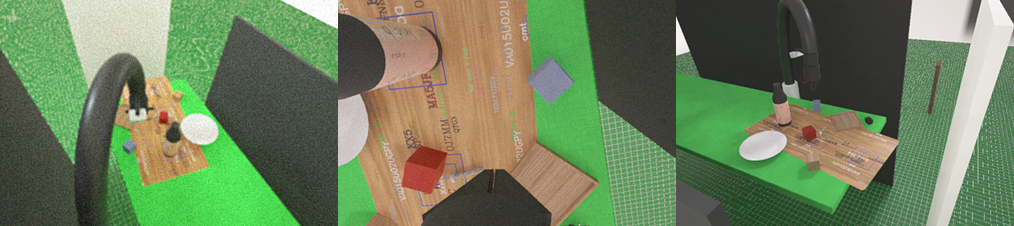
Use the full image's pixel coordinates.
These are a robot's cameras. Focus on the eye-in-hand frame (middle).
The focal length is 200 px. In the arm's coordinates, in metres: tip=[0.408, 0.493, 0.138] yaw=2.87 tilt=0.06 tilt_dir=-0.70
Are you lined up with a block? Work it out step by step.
Block: at (549, 79)
Where the gripper would land: (507, 110)
Offset right in the picture ~ 0.052 m
Offset up in the picture ~ 0.054 m
Picture right, in the arm's axes = (cos(yaw), sin(yaw)) = (cos(2.87), sin(2.87)) = (-0.963, 0.268)
Picture up, in the arm's axes = (-sin(yaw), cos(yaw)) = (-0.268, -0.963)
Move = offset right * picture right + offset up * picture up = 0.052 * (-0.963, 0.268) + 0.054 * (-0.268, -0.963) = (-0.065, -0.038) m
New position = tip + move = (0.408, 0.493) + (-0.065, -0.038) = (0.343, 0.455) m
Distance to move = sqrt((-0.065)**2 + (-0.038)**2) = 0.075 m
Lined up (within 0.02 m)? 0.075 >= 0.02, so no
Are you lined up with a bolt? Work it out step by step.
Bolt: at (464, 174)
Where the gripper would land: (507, 110)
Offset right in the picture ~ -0.063 m
Offset up in the picture ~ -0.102 m
Picture right, in the arm's axes = (cos(yaw), sin(yaw)) = (cos(2.87), sin(2.87)) = (-0.963, 0.268)
Picture up, in the arm's axes = (-sin(yaw), cos(yaw)) = (-0.268, -0.963)
Move = offset right * picture right + offset up * picture up = -0.063 * (-0.963, 0.268) + (-0.102) * (-0.268, -0.963) = (0.088, 0.081) m
New position = tip + move = (0.408, 0.493) + (0.088, 0.081) = (0.496, 0.574) m
Distance to move = sqrt(0.088**2 + 0.081**2) = 0.120 m
Lined up (within 0.02 m)? 0.120 >= 0.02, so no
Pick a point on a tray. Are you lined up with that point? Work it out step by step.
Tray: at (553, 180)
Where the gripper would land: (507, 110)
Offset right in the picture ~ 0.075 m
Offset up in the picture ~ -0.114 m
Picture right, in the arm's axes = (cos(yaw), sin(yaw)) = (cos(2.87), sin(2.87)) = (-0.963, 0.268)
Picture up, in the arm's axes = (-sin(yaw), cos(yaw)) = (-0.268, -0.963)
Move = offset right * picture right + offset up * picture up = 0.075 * (-0.963, 0.268) + (-0.114) * (-0.268, -0.963) = (-0.042, 0.130) m
New position = tip + move = (0.408, 0.493) + (-0.042, 0.130) = (0.366, 0.623) m
Distance to move = sqrt((-0.042)**2 + 0.130**2) = 0.137 m
Lined up (within 0.02 m)? 0.137 >= 0.02, so no
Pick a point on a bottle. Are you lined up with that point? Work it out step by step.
Bottle: at (381, 53)
Where the gripper would land: (507, 110)
Offset right in the picture ~ -0.086 m
Offset up in the picture ~ 0.085 m
Picture right, in the arm's axes = (cos(yaw), sin(yaw)) = (cos(2.87), sin(2.87)) = (-0.963, 0.268)
Picture up, in the arm's axes = (-sin(yaw), cos(yaw)) = (-0.268, -0.963)
Move = offset right * picture right + offset up * picture up = -0.086 * (-0.963, 0.268) + 0.085 * (-0.268, -0.963) = (0.060, -0.105) m
New position = tip + move = (0.408, 0.493) + (0.060, -0.105) = (0.468, 0.388) m
Distance to move = sqrt(0.060**2 + (-0.105)**2) = 0.121 m
Lined up (within 0.02 m)? 0.121 >= 0.02, so no
